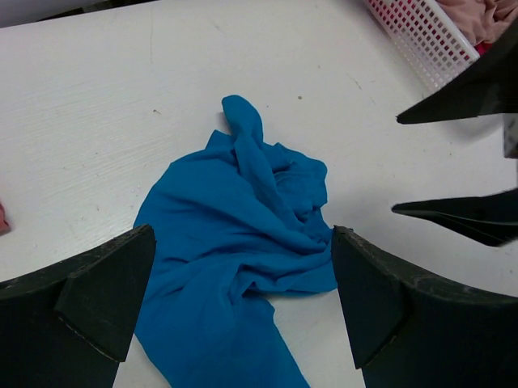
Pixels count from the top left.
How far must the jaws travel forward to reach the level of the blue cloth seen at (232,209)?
99 millimetres.
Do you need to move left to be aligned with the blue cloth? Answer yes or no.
Yes.
